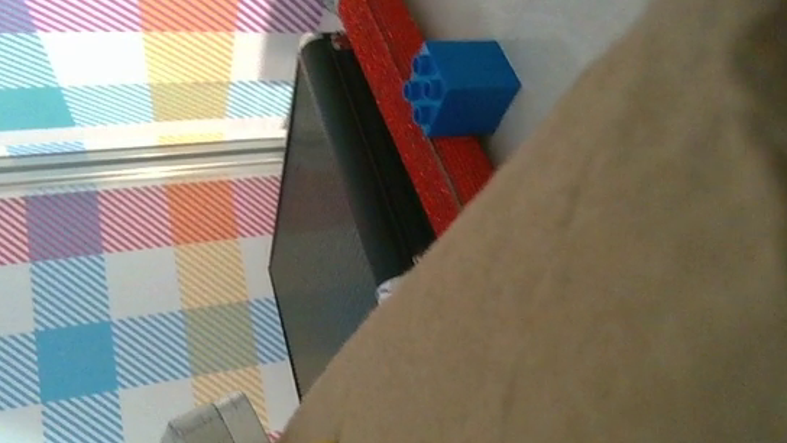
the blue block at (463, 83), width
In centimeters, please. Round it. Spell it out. Five centimetres.
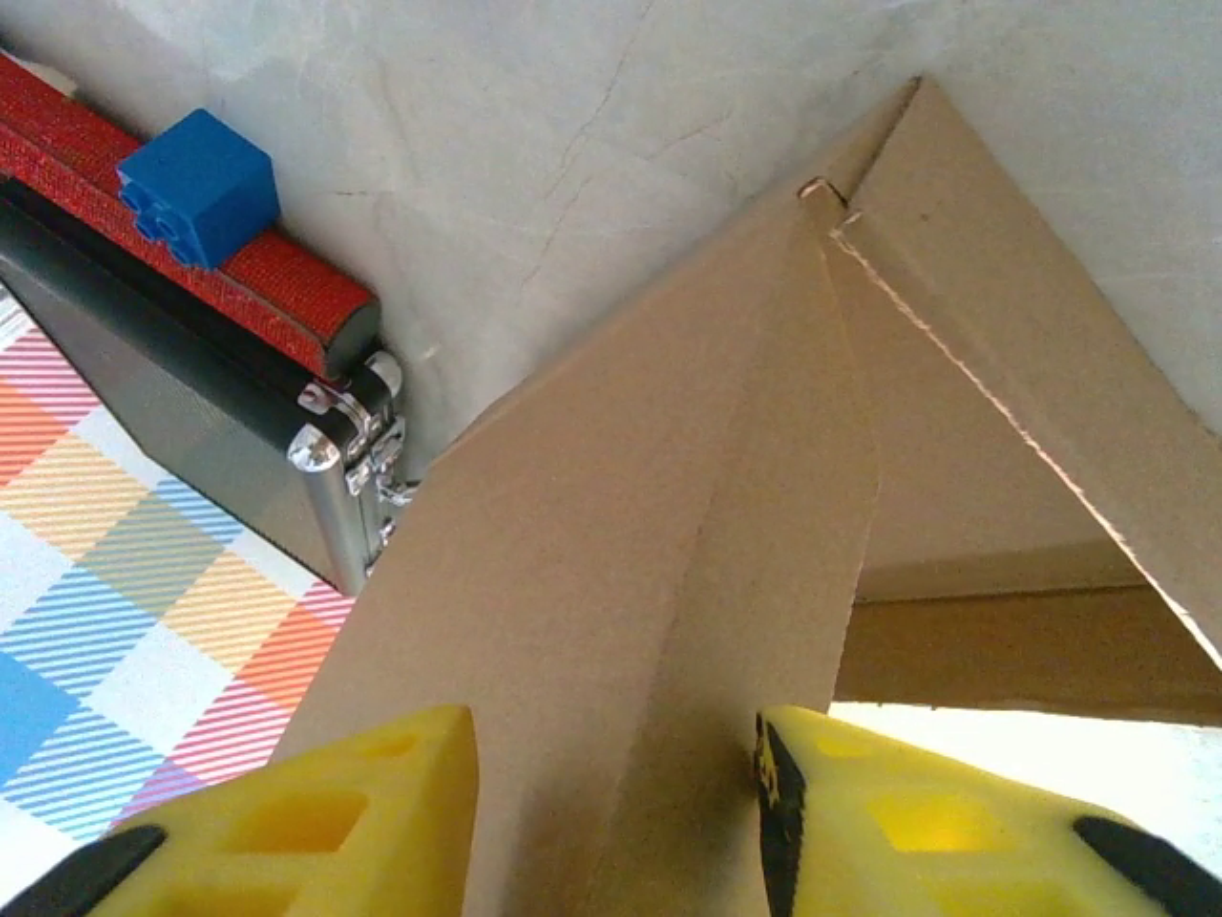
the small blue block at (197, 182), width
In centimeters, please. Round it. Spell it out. Five centimetres.
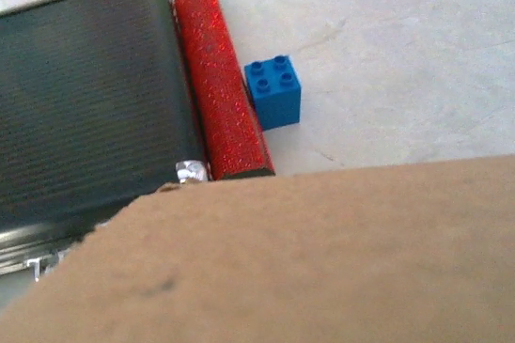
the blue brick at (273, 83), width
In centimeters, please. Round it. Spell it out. Three centimetres.
